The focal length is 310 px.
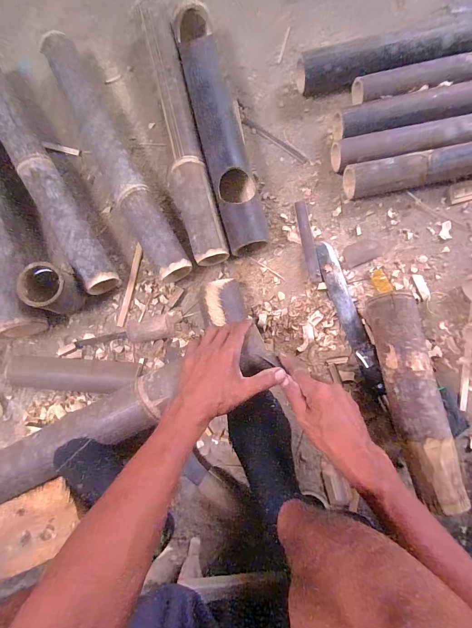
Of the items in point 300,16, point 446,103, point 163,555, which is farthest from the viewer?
point 300,16

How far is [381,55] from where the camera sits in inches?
22.12

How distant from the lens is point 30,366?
585 mm

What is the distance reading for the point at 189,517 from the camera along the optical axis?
21.22 inches

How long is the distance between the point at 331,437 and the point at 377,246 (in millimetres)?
379

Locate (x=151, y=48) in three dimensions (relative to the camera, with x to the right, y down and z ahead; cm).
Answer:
(-16.0, -50.6, 58.2)

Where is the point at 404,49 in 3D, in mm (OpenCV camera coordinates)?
(306, -482, 556)

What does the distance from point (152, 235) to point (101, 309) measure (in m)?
0.181

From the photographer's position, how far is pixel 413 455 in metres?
0.447

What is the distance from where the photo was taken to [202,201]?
0.541 metres

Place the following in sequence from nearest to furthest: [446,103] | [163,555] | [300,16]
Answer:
[163,555] < [446,103] < [300,16]

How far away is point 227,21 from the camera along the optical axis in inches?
24.70

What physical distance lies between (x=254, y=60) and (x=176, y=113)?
8.86 inches

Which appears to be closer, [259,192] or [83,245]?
[83,245]

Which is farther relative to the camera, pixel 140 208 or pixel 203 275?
pixel 203 275

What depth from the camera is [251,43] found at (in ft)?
2.077

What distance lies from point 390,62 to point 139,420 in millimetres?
769

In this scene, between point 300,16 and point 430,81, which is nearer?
point 430,81

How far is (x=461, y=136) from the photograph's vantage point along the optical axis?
1.817ft

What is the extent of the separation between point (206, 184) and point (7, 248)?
365 millimetres

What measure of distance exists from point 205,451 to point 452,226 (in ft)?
2.071

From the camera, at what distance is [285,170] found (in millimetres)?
613

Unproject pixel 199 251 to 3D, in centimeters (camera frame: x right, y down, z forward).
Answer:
(-6.5, -10.9, 53.6)
